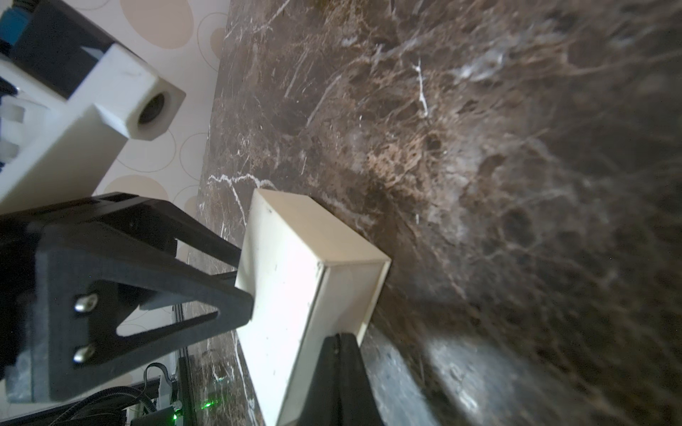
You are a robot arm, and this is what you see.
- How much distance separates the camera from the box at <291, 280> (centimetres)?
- 9.7 cm
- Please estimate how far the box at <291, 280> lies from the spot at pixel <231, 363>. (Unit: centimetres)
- 21.6 cm
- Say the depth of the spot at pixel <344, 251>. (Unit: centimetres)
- 9.7 cm
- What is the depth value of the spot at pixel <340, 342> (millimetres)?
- 87 mm
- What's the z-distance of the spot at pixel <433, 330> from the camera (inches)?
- 3.5 in
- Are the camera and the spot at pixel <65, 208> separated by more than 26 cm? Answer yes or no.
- no
